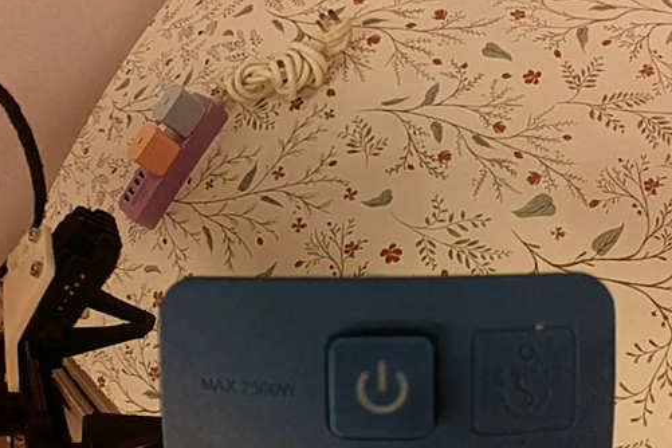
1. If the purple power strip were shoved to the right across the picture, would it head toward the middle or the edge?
the middle
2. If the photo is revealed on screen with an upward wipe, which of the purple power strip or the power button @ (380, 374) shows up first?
the power button
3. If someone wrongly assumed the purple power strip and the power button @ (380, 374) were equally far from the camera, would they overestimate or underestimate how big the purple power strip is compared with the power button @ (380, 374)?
underestimate
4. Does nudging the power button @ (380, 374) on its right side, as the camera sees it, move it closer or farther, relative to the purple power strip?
closer
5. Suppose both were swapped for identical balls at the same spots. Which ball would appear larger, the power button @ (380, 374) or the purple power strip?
the power button
